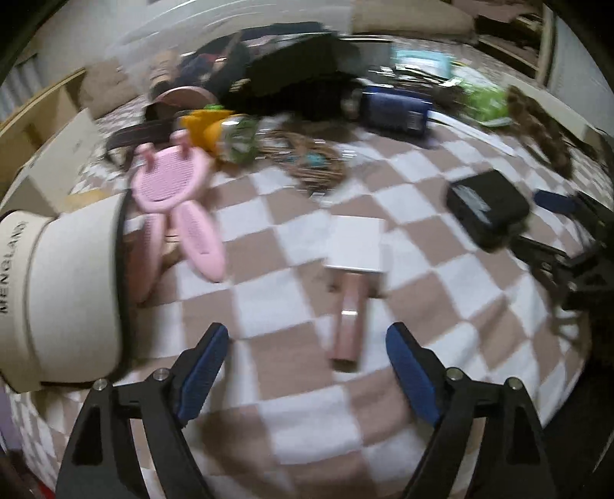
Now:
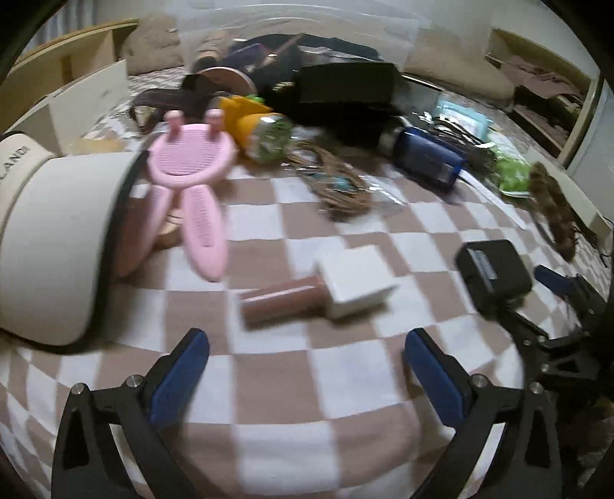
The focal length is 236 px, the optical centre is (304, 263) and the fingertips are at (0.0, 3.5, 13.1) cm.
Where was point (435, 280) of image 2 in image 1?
[425, 226]
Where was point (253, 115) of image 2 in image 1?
[216, 123]
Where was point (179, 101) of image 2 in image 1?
[146, 133]
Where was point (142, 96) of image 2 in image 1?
[112, 140]
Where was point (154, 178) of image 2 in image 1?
[144, 209]
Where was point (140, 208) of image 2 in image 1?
[139, 238]
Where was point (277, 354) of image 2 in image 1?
[285, 330]
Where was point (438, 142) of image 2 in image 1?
[400, 93]
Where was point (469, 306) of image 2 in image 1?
[467, 243]
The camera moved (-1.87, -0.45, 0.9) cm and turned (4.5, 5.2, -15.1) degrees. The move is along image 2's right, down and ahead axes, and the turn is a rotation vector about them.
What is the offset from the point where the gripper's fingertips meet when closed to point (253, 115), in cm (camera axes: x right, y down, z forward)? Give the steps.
Same point in image 1: (216, 123)
Lens distortion: too large to triangulate
Depth: about 18.3 cm
Right of the camera: about -4.7 cm
Down from the camera: about -13.6 cm
Offset = (right, down, depth) - fingertips = (-4.7, -13.6, 18.3) - (0.0, 3.5, 13.1) = (-4.7, -17.1, 5.2) cm
If I closed now, would that point be between the fingertips? no
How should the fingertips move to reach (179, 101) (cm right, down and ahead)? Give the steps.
Same point in image 1: (146, 133)
Lens distortion: noticeable, but triangulation still works here
With the camera's turn undone = (146, 133) rotated by (-4.5, -5.2, 15.1) degrees = (160, 110)
Shift in x = 160 - 179 = -19 px
Pixels from centre = 160 - 304 = -144 px
Depth = (focal length * move right - pixels from centre * move ahead) / shift = (236 * (-1.87) - (-144) * 0.9) / (-19) = (-441.32 - (-129.6)) / (-19) = -311.72 / (-19) = 16.4 cm
Right of the camera: about -12.2 cm
Down from the camera: about -15.7 cm
Offset = (right, down, depth) - fingertips = (-12.2, -15.7, 16.4) - (0.0, 3.5, 13.1) = (-12.2, -19.2, 3.3) cm
If I closed now, would that point be between the fingertips? no
